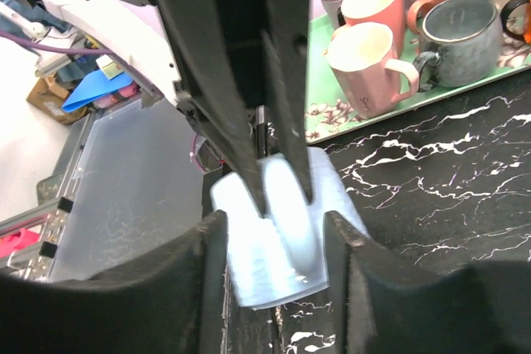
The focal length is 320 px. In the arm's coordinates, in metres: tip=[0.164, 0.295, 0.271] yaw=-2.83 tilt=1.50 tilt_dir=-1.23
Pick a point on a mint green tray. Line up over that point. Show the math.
Mint green tray: at (333, 118)
Going straight down, the gripper lands at: (279, 222)
Error right in the image ≈ -0.023 m (measured in the arm's xy plane; from this camera angle, the point appears right of the landing spot)
Error up in the image ≈ 0.298 m
Image right, in the arm's axes = (cos(yaw), sin(yaw)) = (cos(-2.83), sin(-2.83)) = (-0.952, -0.307)
Image up, in the arm's axes = (-sin(yaw), cos(yaw)) = (0.307, -0.952)
Move = error right × image right + error up × image up = -0.023 × (-0.952, -0.307) + 0.298 × (0.307, -0.952) = (0.113, -0.277) m
New position = tip + move = (0.164, 0.295) + (0.113, -0.277) = (0.277, 0.018) m
Distance to move = √(0.113² + (-0.277)²) = 0.299 m
Lined up already (within 0.02 m)? 0.299 ≥ 0.02, so no
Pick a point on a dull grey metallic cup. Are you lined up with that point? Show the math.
Dull grey metallic cup: at (462, 30)
Going straight down, the gripper lands at: (279, 222)
Error right in the image ≈ 0.166 m
Error up in the image ≈ 0.289 m
Image right, in the arm's axes = (cos(yaw), sin(yaw)) = (cos(-2.83), sin(-2.83)) = (-0.952, -0.307)
Image up, in the arm's axes = (-sin(yaw), cos(yaw)) = (0.307, -0.952)
Move = error right × image right + error up × image up = 0.166 × (-0.952, -0.307) + 0.289 × (0.307, -0.952) = (-0.069, -0.326) m
New position = tip + move = (0.164, 0.295) + (-0.069, -0.326) = (0.095, -0.031) m
Distance to move = √((-0.069)² + (-0.326)²) = 0.333 m
Lined up (within 0.02 m)? 0.333 ≥ 0.02, so no
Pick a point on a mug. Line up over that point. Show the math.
Mug: at (368, 67)
Going straight down, the gripper lands at: (279, 222)
Error right in the image ≈ 0.052 m
Error up in the image ≈ 0.255 m
Image right, in the arm's axes = (cos(yaw), sin(yaw)) = (cos(-2.83), sin(-2.83)) = (-0.952, -0.307)
Image up, in the arm's axes = (-sin(yaw), cos(yaw)) = (0.307, -0.952)
Move = error right × image right + error up × image up = 0.052 × (-0.952, -0.307) + 0.255 × (0.307, -0.952) = (0.029, -0.259) m
New position = tip + move = (0.164, 0.295) + (0.029, -0.259) = (0.193, 0.036) m
Distance to move = √(0.029² + (-0.259)²) = 0.261 m
Lined up already (within 0.02 m)? 0.261 ≥ 0.02, so no
